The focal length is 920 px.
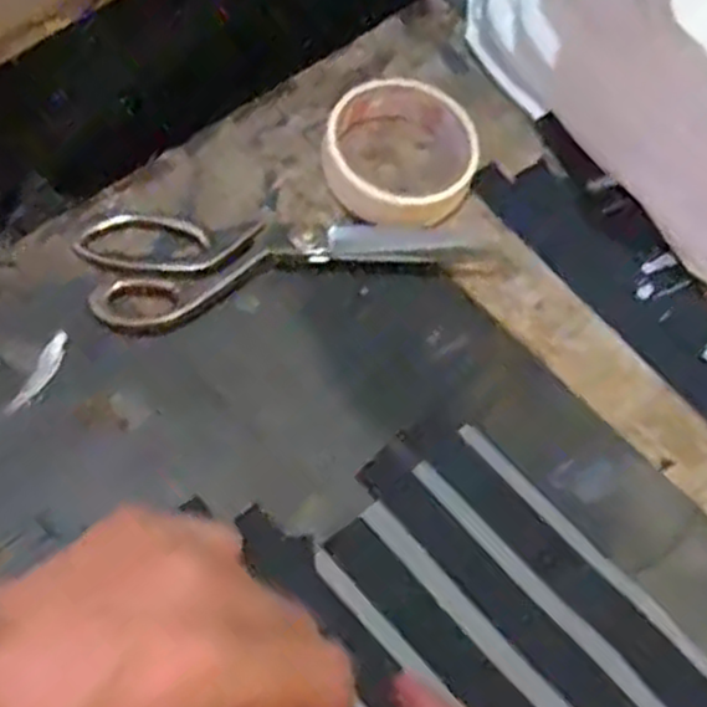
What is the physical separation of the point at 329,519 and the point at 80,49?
1.094 ft

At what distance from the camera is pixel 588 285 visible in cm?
55.1

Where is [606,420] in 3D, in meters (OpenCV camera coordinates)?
(0.134, 0.036, 0.495)

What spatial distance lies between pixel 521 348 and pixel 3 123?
1.135 ft

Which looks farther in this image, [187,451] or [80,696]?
[187,451]

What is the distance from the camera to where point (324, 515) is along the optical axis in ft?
1.47

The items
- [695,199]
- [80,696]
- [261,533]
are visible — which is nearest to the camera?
[80,696]

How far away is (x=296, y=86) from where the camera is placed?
57.8 centimetres

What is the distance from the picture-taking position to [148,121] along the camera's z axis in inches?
25.02

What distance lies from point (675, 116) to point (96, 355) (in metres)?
0.35

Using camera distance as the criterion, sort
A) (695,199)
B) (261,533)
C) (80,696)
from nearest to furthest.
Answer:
1. (80,696)
2. (261,533)
3. (695,199)

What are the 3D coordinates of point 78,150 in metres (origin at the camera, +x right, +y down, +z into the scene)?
(-0.185, -0.135, 0.621)

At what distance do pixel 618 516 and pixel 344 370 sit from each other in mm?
159

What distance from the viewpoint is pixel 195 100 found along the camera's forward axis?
64.4 cm

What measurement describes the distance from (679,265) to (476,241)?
0.12 m

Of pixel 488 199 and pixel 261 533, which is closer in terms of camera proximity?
pixel 261 533

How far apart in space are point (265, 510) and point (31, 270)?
18.0 cm

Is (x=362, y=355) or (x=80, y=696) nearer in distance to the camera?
(x=80, y=696)

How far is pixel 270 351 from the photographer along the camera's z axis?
0.49 m

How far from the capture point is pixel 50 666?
0.24 meters

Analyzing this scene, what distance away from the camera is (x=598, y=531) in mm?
469

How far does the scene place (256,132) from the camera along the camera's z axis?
0.56 metres

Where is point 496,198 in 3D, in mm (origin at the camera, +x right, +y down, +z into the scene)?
(84, -92, 565)
